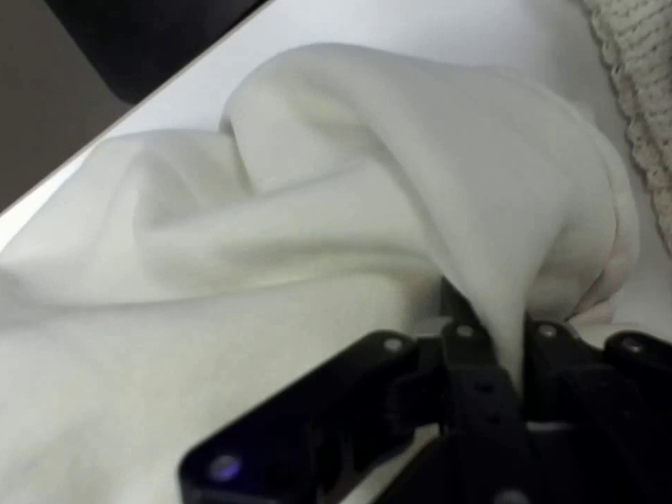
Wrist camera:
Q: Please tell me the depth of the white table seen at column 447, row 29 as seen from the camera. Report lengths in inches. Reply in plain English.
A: Relative to the camera, the white table seen at column 447, row 29 sits at a depth of 11.4 inches.
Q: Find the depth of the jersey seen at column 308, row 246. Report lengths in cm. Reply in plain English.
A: Relative to the camera, the jersey seen at column 308, row 246 sits at a depth of 18.7 centimeters.
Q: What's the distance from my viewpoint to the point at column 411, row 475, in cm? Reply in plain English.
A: From where the picture was taken, the point at column 411, row 475 is about 8.4 centimeters away.
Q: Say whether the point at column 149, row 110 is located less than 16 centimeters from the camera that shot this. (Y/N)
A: N
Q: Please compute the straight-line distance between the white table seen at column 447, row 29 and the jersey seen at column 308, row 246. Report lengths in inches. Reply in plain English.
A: Going straight from the white table seen at column 447, row 29 to the jersey seen at column 308, row 246 covers 7.0 inches.
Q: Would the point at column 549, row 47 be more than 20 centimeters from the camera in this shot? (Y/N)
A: Y
